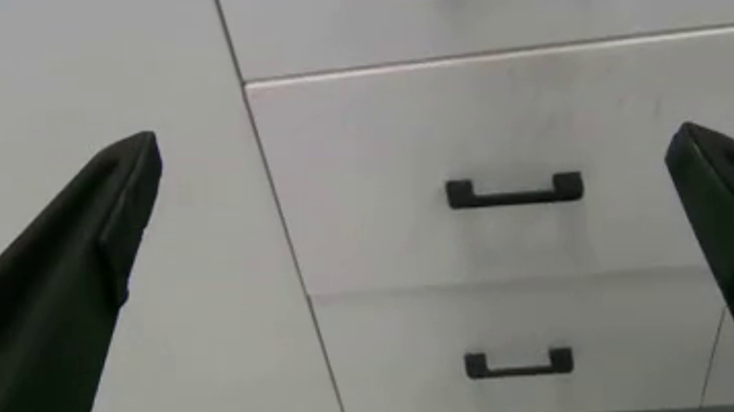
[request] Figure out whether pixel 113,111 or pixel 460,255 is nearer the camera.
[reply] pixel 113,111
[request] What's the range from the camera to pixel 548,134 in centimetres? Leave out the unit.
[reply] 49.3
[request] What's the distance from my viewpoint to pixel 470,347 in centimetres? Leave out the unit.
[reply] 65.9
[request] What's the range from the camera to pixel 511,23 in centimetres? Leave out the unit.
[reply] 44.0
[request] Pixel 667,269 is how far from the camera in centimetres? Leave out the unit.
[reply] 57.8
